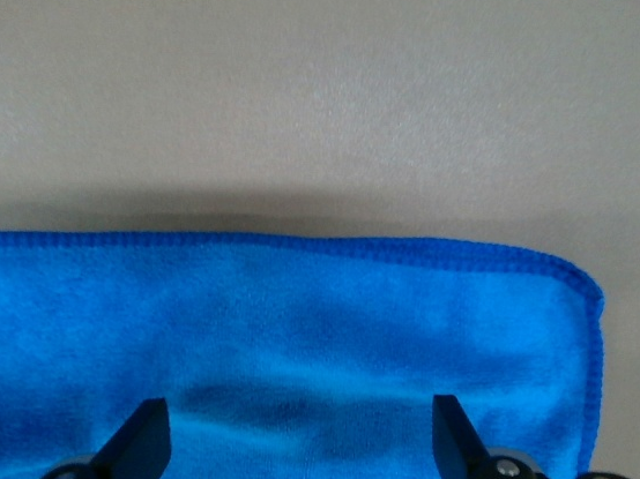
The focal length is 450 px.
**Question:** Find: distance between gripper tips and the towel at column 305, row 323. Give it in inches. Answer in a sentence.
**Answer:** The towel at column 305, row 323 is 1.3 inches away.

